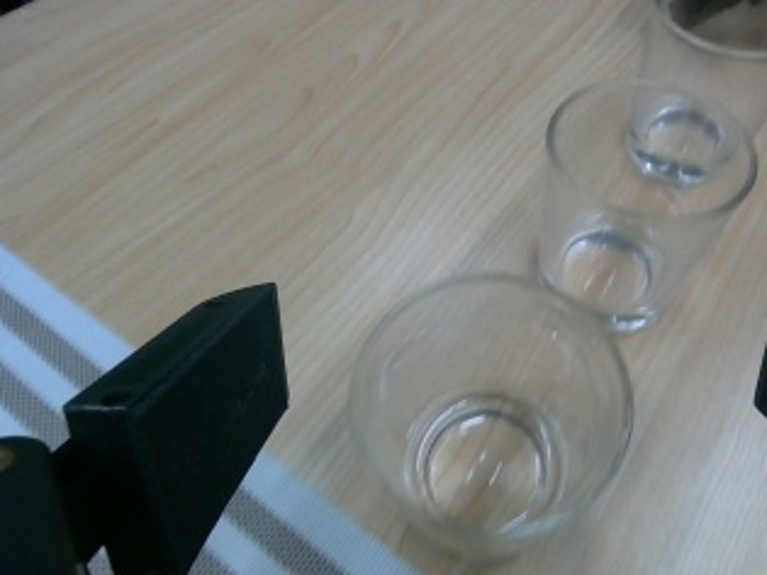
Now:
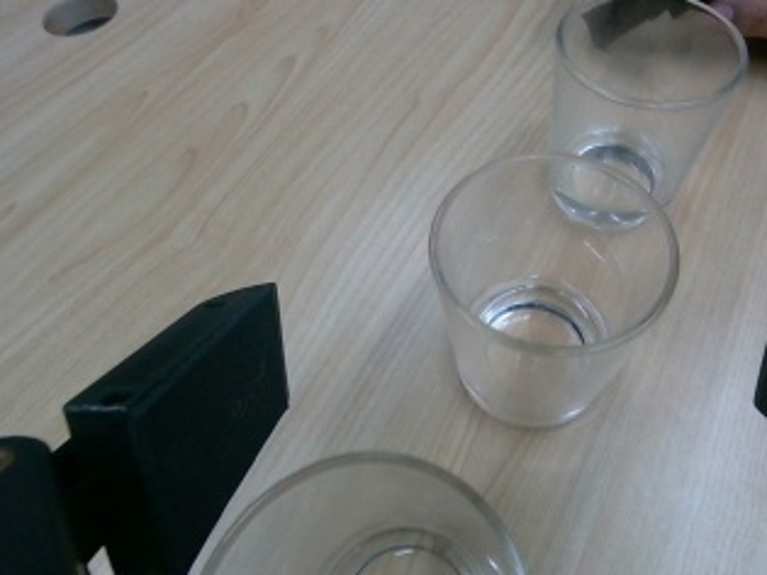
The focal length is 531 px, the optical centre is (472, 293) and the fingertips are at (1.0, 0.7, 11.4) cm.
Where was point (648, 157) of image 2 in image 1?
[717, 120]
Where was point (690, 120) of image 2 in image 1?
[766, 78]
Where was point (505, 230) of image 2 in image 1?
[586, 175]
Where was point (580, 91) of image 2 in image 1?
[672, 43]
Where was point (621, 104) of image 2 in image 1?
[707, 54]
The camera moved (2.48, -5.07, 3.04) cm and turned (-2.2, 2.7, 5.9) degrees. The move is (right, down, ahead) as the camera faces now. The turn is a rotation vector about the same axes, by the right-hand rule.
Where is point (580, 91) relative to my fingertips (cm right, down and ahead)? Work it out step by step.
Same point in image 1: (672, 43)
Lens distortion: small
With the camera's turn undone = (672, 43) rotated by (2.2, -2.7, -5.9) degrees = (620, 4)
Shift in y = 4 - 91 = -87 px
Pixels from centre = 4 - 293 = -289 px
Depth = (focal length × move down - pixels from centre × move ahead) / shift = (531 × (-5.07) - (-289) × 3.04) / (-87) = (-2692.17 - (-878.56)) / (-87) = -1813.61 / (-87) = 20.8 cm
Right of the camera = (x - centre x) × depth / focal length = (580 - 472) × 20.8 / 531 = 4.2 cm
Down from the camera = (y - centre y) × depth / focal length = (91 - 293) × 20.8 / 531 = -7.9 cm
Offset = (right, down, depth) - fingertips = (4.2, -7.9, 20.8) - (1.0, 0.7, 11.4) = (3.2, -8.6, 9.4) cm
Would the fingertips close on that exact spot? no
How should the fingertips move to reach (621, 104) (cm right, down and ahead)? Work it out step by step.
Same point in image 1: (707, 54)
Lens distortion: small
With the camera's turn undone = (707, 54) rotated by (2.2, -2.7, -5.9) degrees = (655, 12)
Shift in y = 12 - 104 = -92 px
Pixels from centre = 12 - 293 = -281 px
Depth = (focal length × move down - pixels from centre × move ahead) / shift = (531 × (-5.07) - (-281) × 3.04) / (-92) = (-2692.17 - (-854.24)) / (-92) = -1837.93 / (-92) = 20.0 cm
Right of the camera = (x - centre x) × depth / focal length = (621 - 472) × 20.0 / 531 = 5.6 cm
Down from the camera = (y - centre y) × depth / focal length = (104 - 293) × 20.0 / 531 = -7.1 cm
Offset = (right, down, depth) - fingertips = (5.6, -7.1, 20.0) - (1.0, 0.7, 11.4) = (4.6, -7.8, 8.6) cm
Would the fingertips close on that exact spot? no
